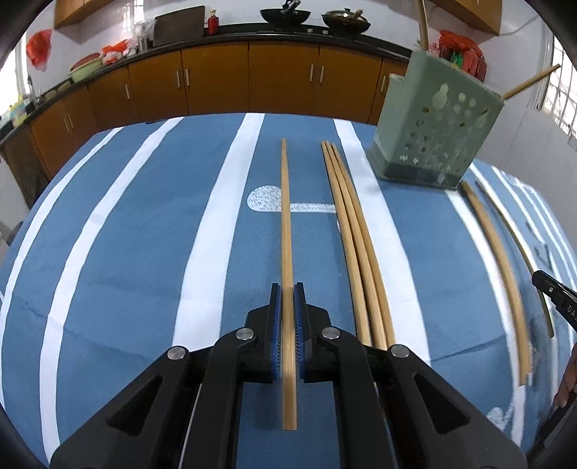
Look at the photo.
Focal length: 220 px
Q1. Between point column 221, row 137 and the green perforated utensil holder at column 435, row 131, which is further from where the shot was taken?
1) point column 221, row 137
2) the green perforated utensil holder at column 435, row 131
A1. 1

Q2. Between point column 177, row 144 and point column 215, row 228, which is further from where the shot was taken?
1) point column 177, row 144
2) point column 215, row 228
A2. 1

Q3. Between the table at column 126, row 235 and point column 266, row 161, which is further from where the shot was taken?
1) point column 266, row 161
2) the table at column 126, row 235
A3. 1

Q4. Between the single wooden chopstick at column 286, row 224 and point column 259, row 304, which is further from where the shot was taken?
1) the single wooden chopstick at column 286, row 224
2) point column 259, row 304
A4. 1

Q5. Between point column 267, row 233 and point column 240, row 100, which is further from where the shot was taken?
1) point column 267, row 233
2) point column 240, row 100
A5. 2

